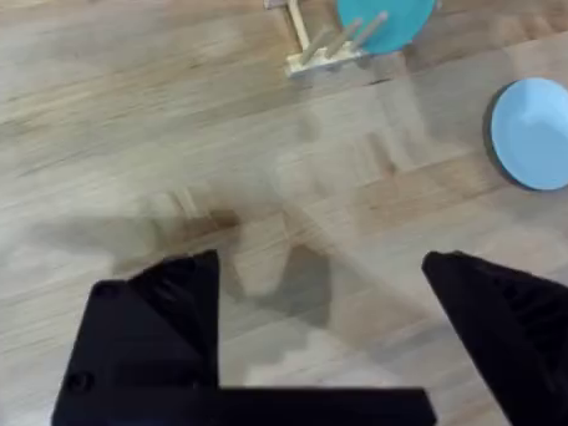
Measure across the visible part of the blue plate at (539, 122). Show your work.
Physical size ~ 11.4 cm
Edges: (540, 79), (540, 189)
Size in the image = 189 - 79 = 110 px
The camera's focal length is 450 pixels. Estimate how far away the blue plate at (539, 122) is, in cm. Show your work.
Distance from the camera = focal length * physical size / size in the image = 450 * 11.4 / 110 = 46.6 cm
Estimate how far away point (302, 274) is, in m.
0.407
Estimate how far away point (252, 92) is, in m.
0.412
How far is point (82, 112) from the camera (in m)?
0.383
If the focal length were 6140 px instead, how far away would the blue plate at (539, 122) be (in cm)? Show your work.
Distance from the camera = focal length * physical size / size in the image = 6140 * 11.4 / 110 = 636.3 cm
